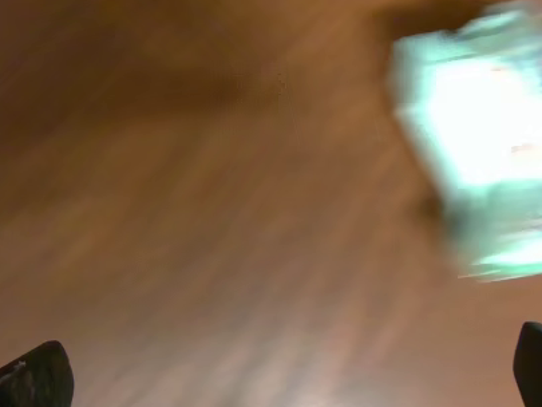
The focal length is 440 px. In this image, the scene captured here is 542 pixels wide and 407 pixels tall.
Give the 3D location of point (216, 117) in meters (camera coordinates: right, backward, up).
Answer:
(-0.021, -0.166, 0.033)

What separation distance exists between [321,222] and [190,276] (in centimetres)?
5.8

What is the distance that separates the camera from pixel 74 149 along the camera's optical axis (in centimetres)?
15.1

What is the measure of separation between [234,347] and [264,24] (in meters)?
0.127

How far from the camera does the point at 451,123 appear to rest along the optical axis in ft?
0.611

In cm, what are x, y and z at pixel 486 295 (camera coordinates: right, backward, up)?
(10.7, -21.1, -4.6)

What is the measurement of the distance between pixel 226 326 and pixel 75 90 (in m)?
0.102

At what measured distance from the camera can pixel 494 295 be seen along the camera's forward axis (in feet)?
0.697

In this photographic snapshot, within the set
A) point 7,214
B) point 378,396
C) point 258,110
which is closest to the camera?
point 7,214

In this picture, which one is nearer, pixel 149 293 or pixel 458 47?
pixel 149 293

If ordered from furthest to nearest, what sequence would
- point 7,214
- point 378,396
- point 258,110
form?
1. point 378,396
2. point 258,110
3. point 7,214

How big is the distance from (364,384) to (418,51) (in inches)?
5.82

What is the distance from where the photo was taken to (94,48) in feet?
0.500

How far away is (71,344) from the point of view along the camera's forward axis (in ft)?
0.499

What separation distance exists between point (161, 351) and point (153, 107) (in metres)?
0.090

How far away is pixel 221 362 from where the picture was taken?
0.169 meters

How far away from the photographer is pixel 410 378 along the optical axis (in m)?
0.198

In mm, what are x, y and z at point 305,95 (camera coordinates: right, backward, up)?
(14, -178, 44)

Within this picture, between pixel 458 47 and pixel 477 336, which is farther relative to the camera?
pixel 477 336

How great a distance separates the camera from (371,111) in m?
0.188

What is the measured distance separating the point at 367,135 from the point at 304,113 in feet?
0.100

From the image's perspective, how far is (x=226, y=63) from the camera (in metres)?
0.167

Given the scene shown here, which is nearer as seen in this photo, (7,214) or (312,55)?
(7,214)
